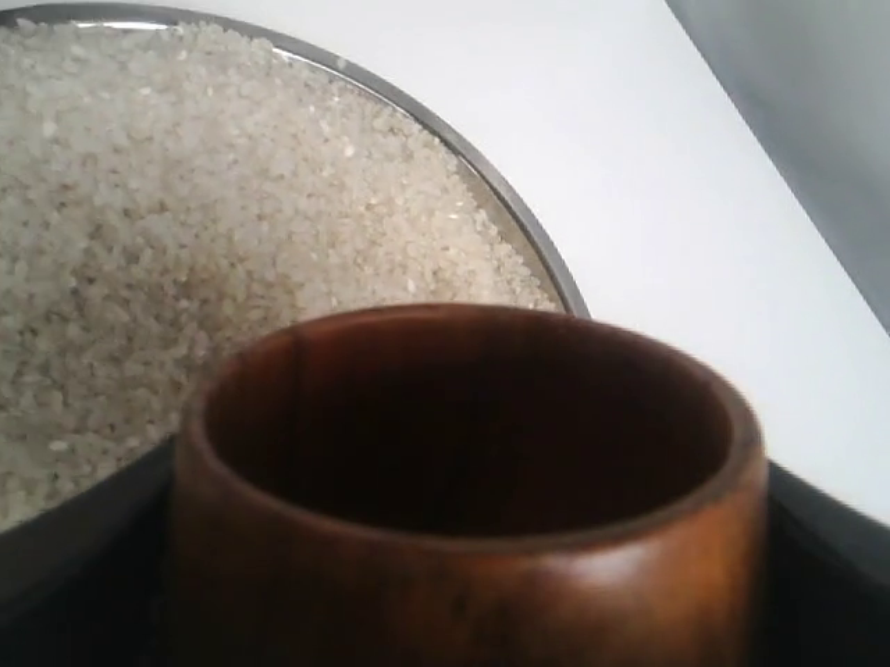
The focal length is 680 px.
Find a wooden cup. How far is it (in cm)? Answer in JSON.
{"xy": [466, 556], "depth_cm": 6.2}
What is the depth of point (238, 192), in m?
0.200
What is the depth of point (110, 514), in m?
0.082
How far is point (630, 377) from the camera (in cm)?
11.7
